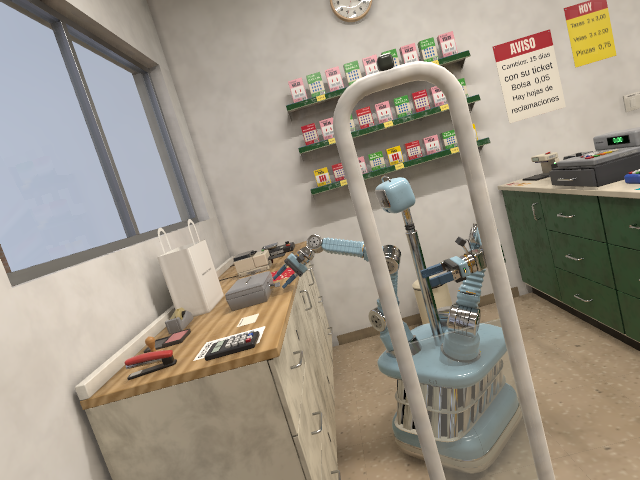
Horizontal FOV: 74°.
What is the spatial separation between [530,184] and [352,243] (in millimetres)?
1648

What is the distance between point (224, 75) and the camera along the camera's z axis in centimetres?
309.9

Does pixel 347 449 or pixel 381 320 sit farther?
pixel 347 449

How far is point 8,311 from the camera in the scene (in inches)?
42.75

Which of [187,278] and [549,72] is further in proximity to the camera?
[549,72]

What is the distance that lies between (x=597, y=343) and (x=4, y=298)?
2.706 meters

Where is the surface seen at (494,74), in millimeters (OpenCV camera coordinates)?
(1266, -1201, 3079)

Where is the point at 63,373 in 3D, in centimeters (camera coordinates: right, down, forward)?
(-73.4, 38.2, 121.4)

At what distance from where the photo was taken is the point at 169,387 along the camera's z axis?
1221 millimetres

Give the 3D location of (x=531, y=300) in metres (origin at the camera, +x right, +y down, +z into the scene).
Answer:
(1.577, 0.451, 3.164)

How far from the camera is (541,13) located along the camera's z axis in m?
3.016

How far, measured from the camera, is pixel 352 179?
0.866m

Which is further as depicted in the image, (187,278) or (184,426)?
(187,278)

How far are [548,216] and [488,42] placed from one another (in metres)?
1.366

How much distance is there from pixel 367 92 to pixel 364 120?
87.40 inches

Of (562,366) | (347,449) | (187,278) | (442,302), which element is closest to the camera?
(187,278)

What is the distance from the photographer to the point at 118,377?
1.338 m

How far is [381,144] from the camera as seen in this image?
315.8 cm

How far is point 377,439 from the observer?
209.3cm

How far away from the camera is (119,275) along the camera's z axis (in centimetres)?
165.2

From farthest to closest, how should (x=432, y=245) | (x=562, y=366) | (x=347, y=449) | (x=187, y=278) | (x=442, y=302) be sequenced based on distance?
1. (x=432, y=245)
2. (x=442, y=302)
3. (x=562, y=366)
4. (x=347, y=449)
5. (x=187, y=278)

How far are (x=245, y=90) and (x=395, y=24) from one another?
117.7 cm

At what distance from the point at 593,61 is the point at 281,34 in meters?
2.255
